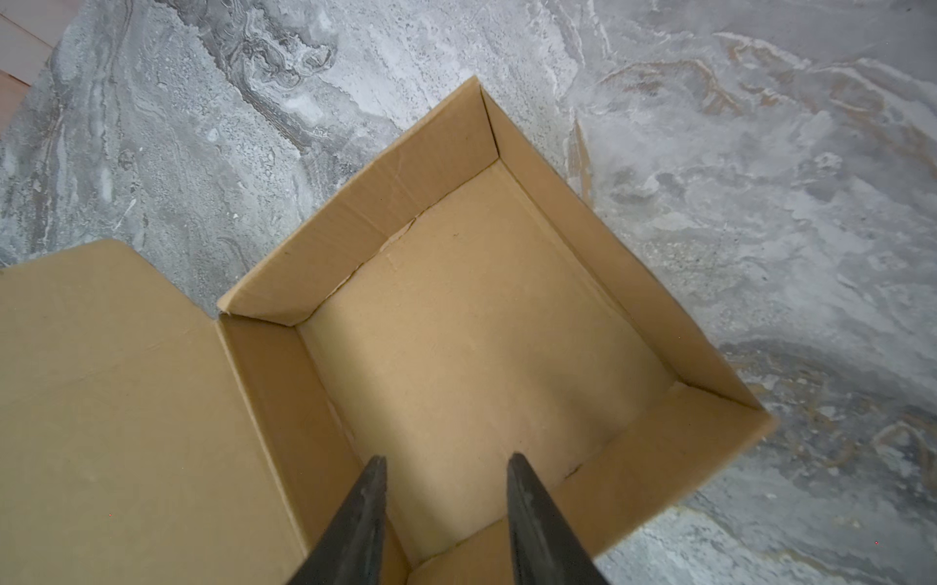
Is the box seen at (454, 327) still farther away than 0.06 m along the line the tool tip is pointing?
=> Yes.
